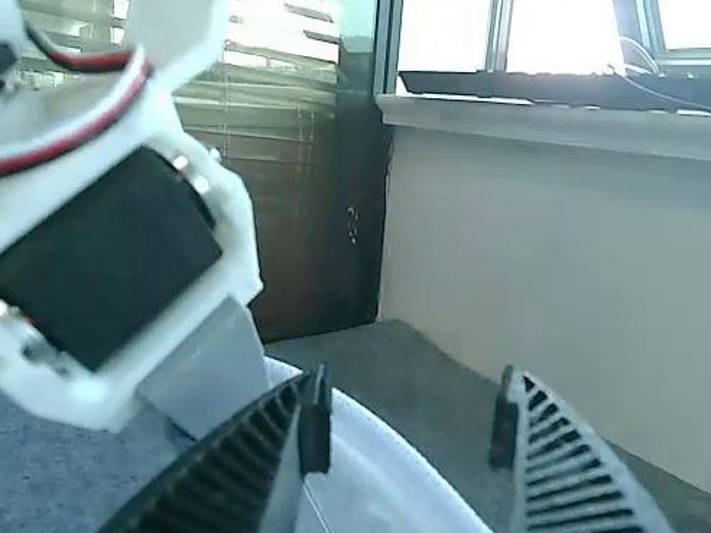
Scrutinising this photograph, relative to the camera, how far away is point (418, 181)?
72.4 cm

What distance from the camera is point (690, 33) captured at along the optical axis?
2.992ft

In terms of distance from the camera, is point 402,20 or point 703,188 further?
point 402,20

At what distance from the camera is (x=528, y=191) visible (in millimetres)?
592

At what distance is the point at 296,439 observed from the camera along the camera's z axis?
4.49 inches

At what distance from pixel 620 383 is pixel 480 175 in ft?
0.782

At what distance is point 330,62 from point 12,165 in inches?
26.36

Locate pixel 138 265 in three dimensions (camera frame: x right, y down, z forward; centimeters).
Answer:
(-3.7, 0.0, 11.3)

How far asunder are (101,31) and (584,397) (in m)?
0.549

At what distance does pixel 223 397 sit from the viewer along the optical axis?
5.42 inches

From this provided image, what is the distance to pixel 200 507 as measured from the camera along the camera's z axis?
0.090 meters

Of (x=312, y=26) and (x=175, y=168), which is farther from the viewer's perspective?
(x=312, y=26)

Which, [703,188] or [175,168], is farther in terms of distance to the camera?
[703,188]

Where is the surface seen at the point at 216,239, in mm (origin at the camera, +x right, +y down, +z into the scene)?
(-26, -5, 122)

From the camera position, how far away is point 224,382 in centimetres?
13.6

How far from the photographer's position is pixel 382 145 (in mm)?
764

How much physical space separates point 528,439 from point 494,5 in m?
0.810

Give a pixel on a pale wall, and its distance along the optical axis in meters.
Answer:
(600,246), 0.532 meters
